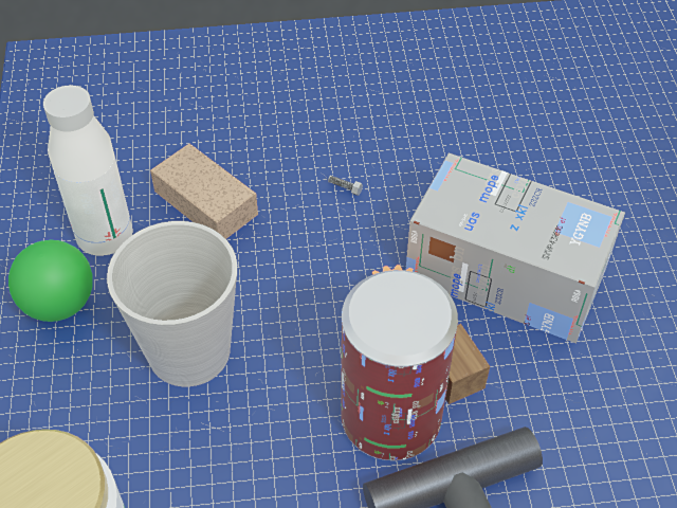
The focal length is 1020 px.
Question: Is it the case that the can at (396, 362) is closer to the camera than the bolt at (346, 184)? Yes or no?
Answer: Yes

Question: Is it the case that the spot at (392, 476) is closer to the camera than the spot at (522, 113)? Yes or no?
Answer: Yes

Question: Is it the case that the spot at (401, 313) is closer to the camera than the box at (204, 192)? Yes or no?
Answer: Yes

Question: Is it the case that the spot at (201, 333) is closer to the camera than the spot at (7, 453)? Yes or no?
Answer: No

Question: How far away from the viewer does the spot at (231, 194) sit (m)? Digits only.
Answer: 0.758

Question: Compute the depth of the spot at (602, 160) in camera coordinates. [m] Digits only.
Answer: 0.815

